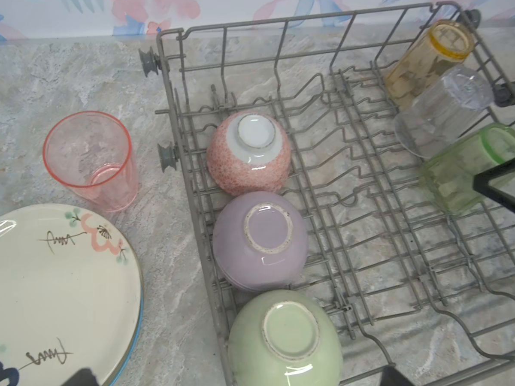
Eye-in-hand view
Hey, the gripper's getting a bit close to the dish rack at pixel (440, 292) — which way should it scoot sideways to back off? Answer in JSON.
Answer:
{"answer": "left"}
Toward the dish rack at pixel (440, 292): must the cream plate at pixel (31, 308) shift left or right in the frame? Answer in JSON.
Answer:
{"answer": "right"}
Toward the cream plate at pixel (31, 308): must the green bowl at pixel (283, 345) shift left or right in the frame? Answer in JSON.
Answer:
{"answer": "left"}
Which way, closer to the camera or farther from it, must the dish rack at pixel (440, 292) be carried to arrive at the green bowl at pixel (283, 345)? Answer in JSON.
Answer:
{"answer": "closer"}
